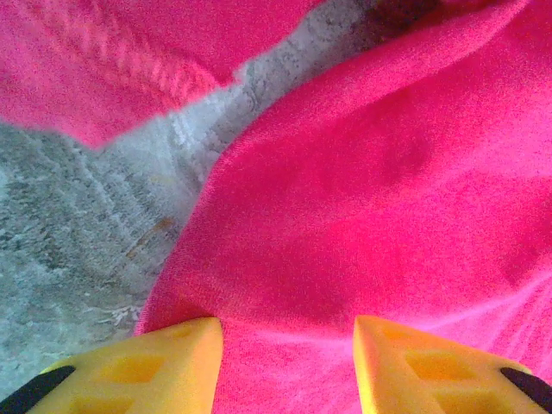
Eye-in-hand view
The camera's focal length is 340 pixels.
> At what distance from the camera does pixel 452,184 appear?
Roughly 4.0 inches.
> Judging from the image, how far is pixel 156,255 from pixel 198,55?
Roughly 1.7 inches.
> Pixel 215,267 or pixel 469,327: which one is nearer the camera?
Pixel 215,267.
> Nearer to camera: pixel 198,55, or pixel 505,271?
Pixel 198,55.
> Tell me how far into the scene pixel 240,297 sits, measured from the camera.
Roughly 3.3 inches.
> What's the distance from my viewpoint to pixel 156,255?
Roughly 3.1 inches.
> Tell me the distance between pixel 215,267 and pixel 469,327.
Roughly 4.7 inches.
